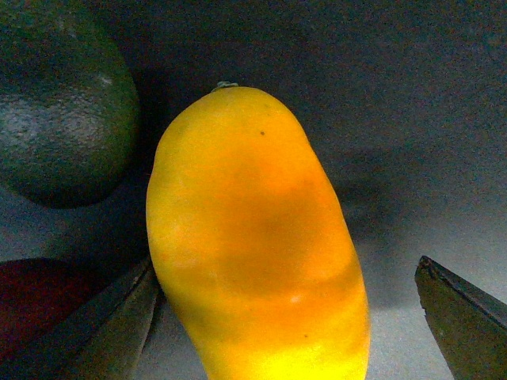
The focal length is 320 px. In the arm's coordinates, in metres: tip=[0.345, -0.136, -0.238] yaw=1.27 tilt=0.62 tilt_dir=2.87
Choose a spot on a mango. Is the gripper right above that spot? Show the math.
Mango: pixel (254, 237)
Going straight down, the gripper lands at: (278, 264)
Error right in the image ~ -0.007 m
Error up in the image ~ 0.009 m
Image right, in the arm's axes = (cos(yaw), sin(yaw)) = (cos(1.27), sin(1.27)) = (0.296, 0.955)
Image up, in the arm's axes = (-sin(yaw), cos(yaw)) = (-0.955, 0.296)
Move = error right * image right + error up * image up = -0.007 * (0.296, 0.955) + 0.009 * (-0.955, 0.296) = (-0.011, -0.004) m
Goal = tip + move = (0.345, -0.136) + (-0.011, -0.004) = (0.334, -0.140) m
Length of the move = sqrt((-0.011)**2 + (-0.004)**2) = 0.012 m
Lined up (within 0.02 m)? 0.012 < 0.02, so yes
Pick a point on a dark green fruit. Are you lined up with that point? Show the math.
Dark green fruit: pixel (59, 102)
Going straight down, the gripper lands at: (278, 264)
Error right in the image ~ -0.064 m
Error up in the image ~ 0.046 m
Image right, in the arm's axes = (cos(yaw), sin(yaw)) = (cos(1.27), sin(1.27)) = (0.296, 0.955)
Image up, in the arm's axes = (-sin(yaw), cos(yaw)) = (-0.955, 0.296)
Move = error right * image right + error up * image up = -0.064 * (0.296, 0.955) + 0.046 * (-0.955, 0.296) = (-0.063, -0.048) m
Goal = tip + move = (0.345, -0.136) + (-0.063, -0.048) = (0.282, -0.184) m
Length of the move = sqrt((-0.063)**2 + (-0.048)**2) = 0.079 m
Lined up (within 0.02 m)? 0.079 >= 0.02, so no
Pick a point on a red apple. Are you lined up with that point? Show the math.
Red apple: pixel (32, 302)
Going straight down, the gripper lands at: (278, 264)
Error right in the image ~ -0.069 m
Error up in the image ~ -0.010 m
Image right, in the arm's axes = (cos(yaw), sin(yaw)) = (cos(1.27), sin(1.27)) = (0.296, 0.955)
Image up, in the arm's axes = (-sin(yaw), cos(yaw)) = (-0.955, 0.296)
Move = error right * image right + error up * image up = -0.069 * (0.296, 0.955) + (-0.010) * (-0.955, 0.296) = (-0.011, -0.069) m
Goal = tip + move = (0.345, -0.136) + (-0.011, -0.069) = (0.334, -0.205) m
Length of the move = sqrt((-0.011)**2 + (-0.069)**2) = 0.070 m
Lined up (within 0.02 m)? 0.070 >= 0.02, so no
